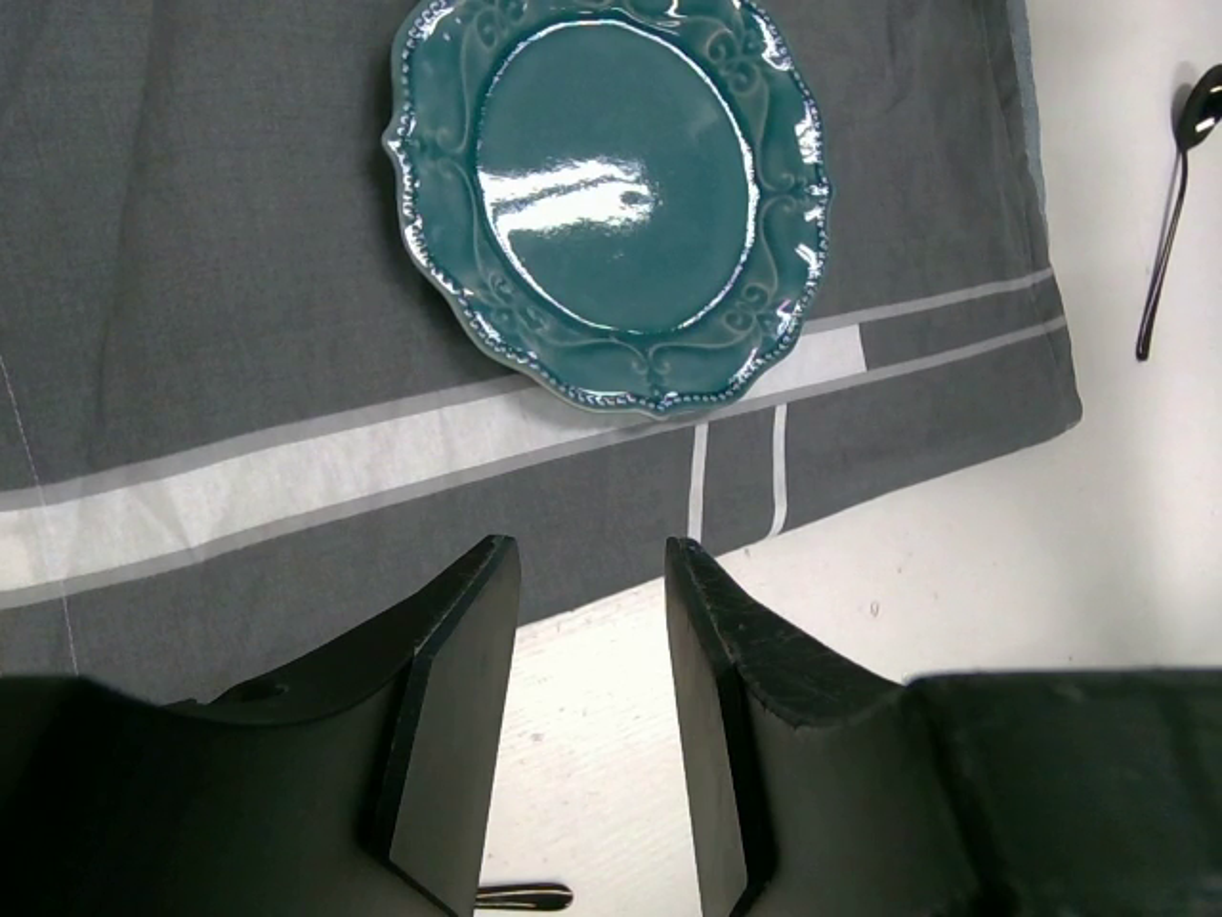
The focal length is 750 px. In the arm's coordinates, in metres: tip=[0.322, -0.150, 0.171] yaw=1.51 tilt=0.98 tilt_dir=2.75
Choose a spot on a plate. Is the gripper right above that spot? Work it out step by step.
Plate: pixel (617, 191)
Going straight down, the gripper lands at: (429, 518)
Offset right in the picture ≈ 0.080 m
Offset up in the picture ≈ 0.137 m
Picture right, in the arm's axes = (cos(yaw), sin(yaw)) = (cos(1.51), sin(1.51)) = (0.061, 0.998)
Picture up, in the arm's axes = (-sin(yaw), cos(yaw)) = (-0.998, 0.061)
Move = offset right · picture right + offset up · picture up = 0.080 · (0.061, 0.998) + 0.137 · (-0.998, 0.061) = (-0.132, 0.088) m
Target = tip + move = (0.322, -0.150) + (-0.132, 0.088) = (0.190, -0.062) m
Length of the move = √((-0.132)² + 0.088²) = 0.159 m
Lined up (within 0.02 m)? 0.159 ≥ 0.02, so no
